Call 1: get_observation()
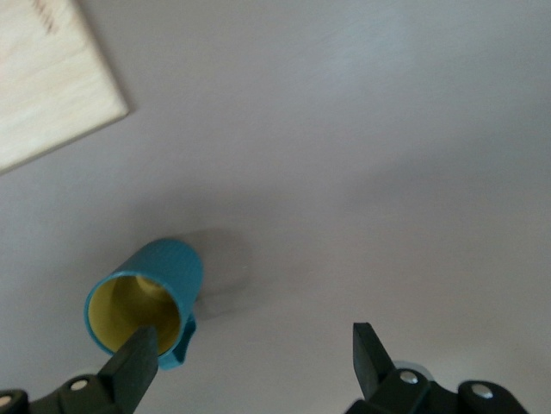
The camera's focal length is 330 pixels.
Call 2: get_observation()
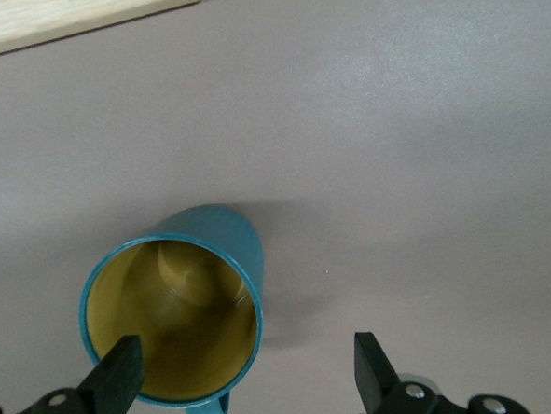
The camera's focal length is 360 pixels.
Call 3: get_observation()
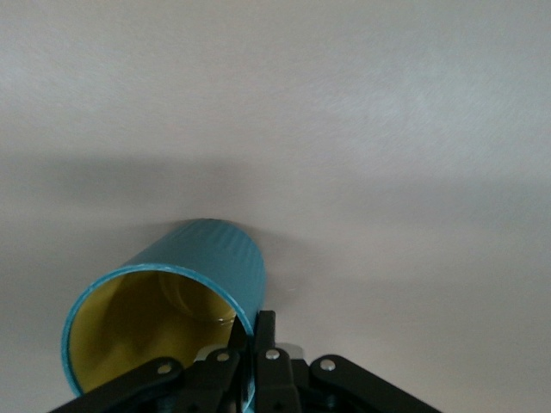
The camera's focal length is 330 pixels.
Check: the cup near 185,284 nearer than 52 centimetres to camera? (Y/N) Y.
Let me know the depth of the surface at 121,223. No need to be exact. Approximately 22 centimetres.
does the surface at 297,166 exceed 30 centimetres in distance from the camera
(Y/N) N.
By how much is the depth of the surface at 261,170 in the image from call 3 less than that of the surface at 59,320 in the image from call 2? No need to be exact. 4 centimetres.
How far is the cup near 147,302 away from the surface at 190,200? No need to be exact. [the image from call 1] Approximately 11 centimetres.
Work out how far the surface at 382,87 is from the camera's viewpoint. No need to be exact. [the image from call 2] Approximately 23 centimetres.
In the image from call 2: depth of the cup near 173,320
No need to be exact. Approximately 22 centimetres.
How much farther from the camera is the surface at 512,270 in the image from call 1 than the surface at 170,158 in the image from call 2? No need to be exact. 12 centimetres.
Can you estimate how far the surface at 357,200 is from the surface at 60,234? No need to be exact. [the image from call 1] Approximately 31 centimetres.
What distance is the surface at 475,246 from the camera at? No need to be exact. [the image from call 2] Approximately 25 centimetres.
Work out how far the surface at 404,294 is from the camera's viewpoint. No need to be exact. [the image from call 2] Approximately 25 centimetres.
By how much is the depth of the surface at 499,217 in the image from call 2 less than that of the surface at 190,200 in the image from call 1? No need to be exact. 10 centimetres.
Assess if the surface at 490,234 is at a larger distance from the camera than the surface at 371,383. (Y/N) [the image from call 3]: Y.
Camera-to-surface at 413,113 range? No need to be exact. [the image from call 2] Approximately 23 centimetres.
